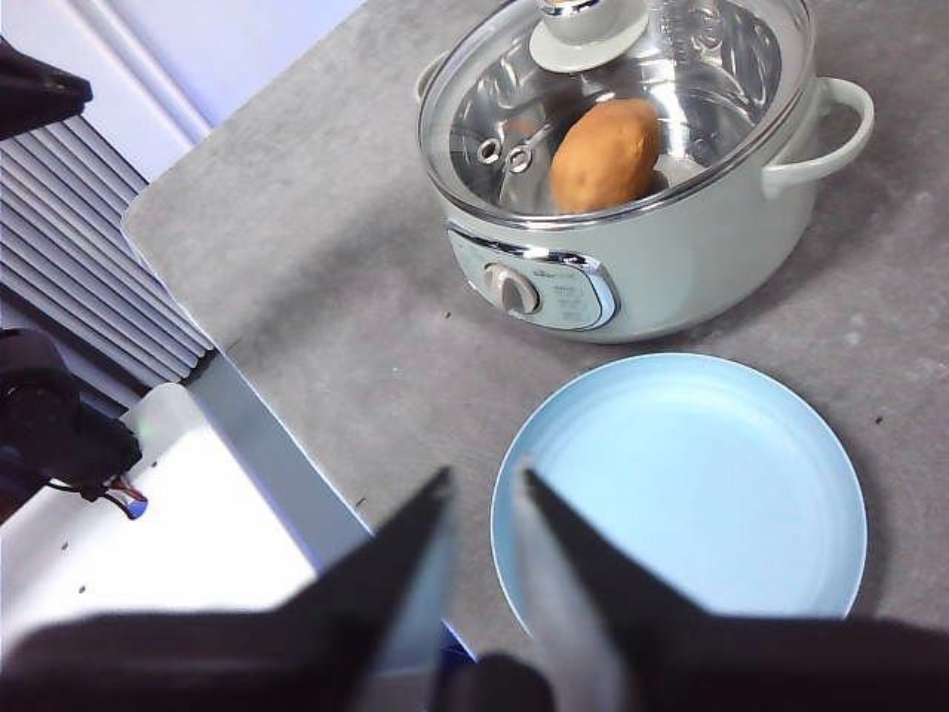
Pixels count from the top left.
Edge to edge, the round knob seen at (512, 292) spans four centimetres.
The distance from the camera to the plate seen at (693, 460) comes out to forty centimetres.
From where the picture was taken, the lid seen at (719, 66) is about forty-five centimetres away.
